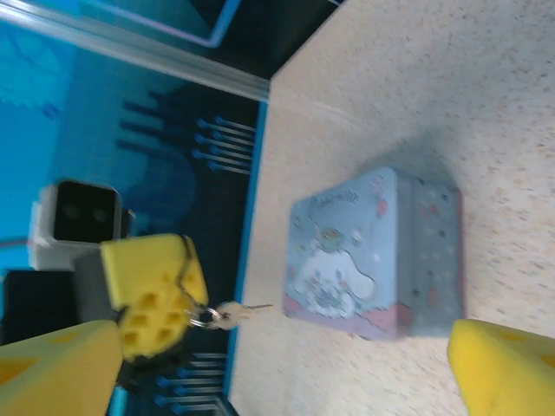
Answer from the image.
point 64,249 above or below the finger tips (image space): Above
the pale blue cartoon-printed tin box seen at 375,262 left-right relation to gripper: Right
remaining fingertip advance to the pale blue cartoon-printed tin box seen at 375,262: 143 mm
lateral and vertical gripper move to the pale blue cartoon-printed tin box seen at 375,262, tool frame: 70 mm to the right, 74 mm down
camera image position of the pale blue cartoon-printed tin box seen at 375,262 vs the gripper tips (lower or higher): Higher
